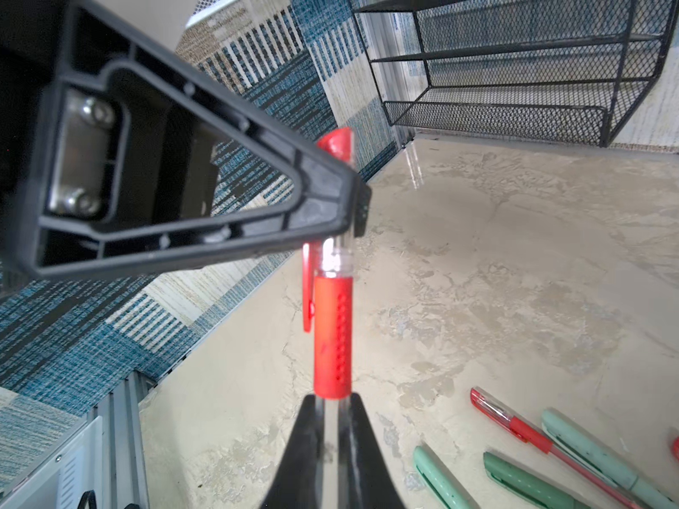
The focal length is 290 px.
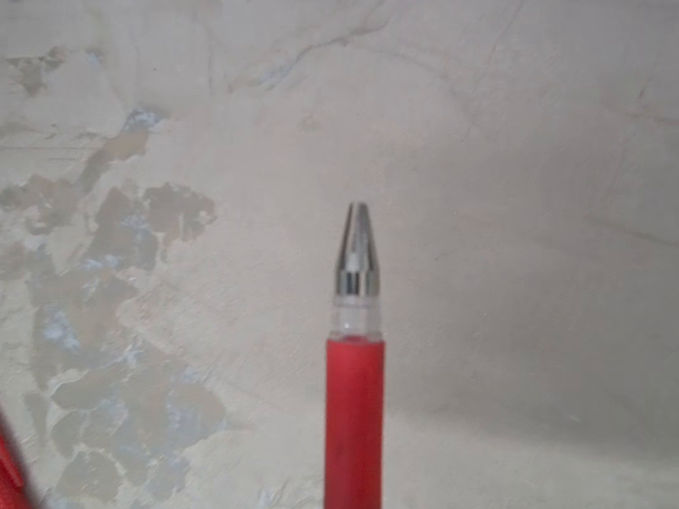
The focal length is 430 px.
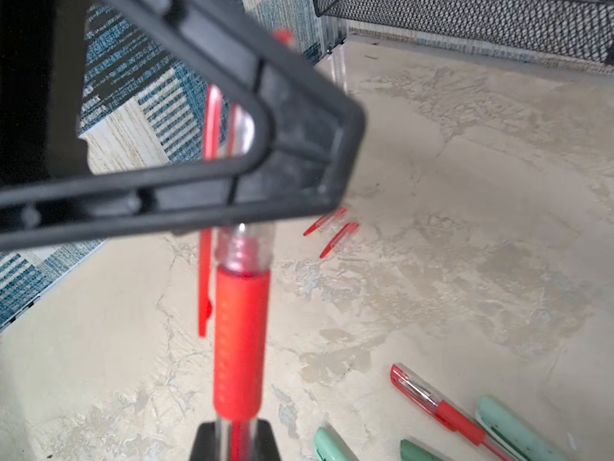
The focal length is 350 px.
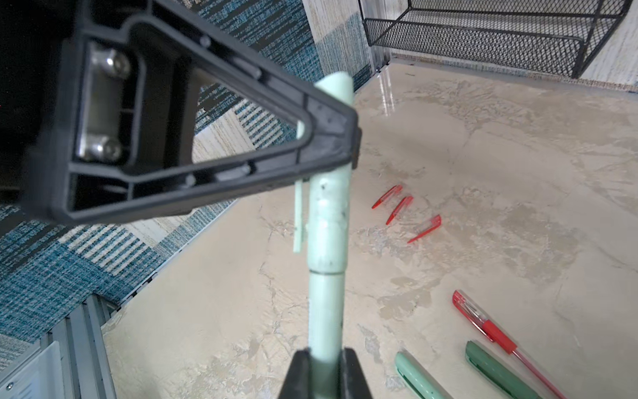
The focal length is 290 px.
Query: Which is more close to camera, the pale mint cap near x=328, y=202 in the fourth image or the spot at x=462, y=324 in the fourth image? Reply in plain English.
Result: In the depth comparison of the pale mint cap near x=328, y=202 in the fourth image and the spot at x=462, y=324 in the fourth image, the closer one is the pale mint cap near x=328, y=202 in the fourth image.
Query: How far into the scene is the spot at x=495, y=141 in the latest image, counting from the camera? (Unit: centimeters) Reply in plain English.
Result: From where the picture was taken, the spot at x=495, y=141 in the latest image is about 40.5cm away.
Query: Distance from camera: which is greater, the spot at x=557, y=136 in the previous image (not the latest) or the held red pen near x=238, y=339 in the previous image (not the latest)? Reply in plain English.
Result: Measured from the camera, the farther of the spot at x=557, y=136 in the previous image (not the latest) and the held red pen near x=238, y=339 in the previous image (not the latest) is the spot at x=557, y=136 in the previous image (not the latest).
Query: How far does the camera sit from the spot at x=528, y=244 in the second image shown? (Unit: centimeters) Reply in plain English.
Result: The camera sees the spot at x=528, y=244 in the second image shown at a depth of 16.8cm.
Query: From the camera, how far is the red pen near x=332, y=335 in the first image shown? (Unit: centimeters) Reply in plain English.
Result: The estimated depth of the red pen near x=332, y=335 in the first image shown from the camera is 8.0cm.
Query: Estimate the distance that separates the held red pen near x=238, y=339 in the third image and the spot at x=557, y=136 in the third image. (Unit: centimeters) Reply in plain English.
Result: Taking depth into account, the held red pen near x=238, y=339 in the third image and the spot at x=557, y=136 in the third image are 43.0cm apart.
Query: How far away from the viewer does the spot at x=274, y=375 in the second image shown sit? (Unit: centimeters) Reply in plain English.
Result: The camera is separated from the spot at x=274, y=375 in the second image shown by 17.6cm.
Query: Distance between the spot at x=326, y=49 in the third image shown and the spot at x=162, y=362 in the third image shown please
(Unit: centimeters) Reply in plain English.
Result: A straight line from the spot at x=326, y=49 in the third image shown to the spot at x=162, y=362 in the third image shown would be 58.9cm long.
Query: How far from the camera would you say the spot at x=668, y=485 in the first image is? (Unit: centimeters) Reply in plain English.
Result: The distance between the camera and the spot at x=668, y=485 in the first image comes out to 20.6cm.
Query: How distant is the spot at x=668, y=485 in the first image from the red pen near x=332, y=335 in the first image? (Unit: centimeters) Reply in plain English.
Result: Measured point to point, the red pen near x=332, y=335 in the first image and the spot at x=668, y=485 in the first image are 28.9cm apart.
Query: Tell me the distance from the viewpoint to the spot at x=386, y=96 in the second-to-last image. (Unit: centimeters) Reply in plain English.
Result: The spot at x=386, y=96 in the second-to-last image has a depth from the camera of 50.3cm.
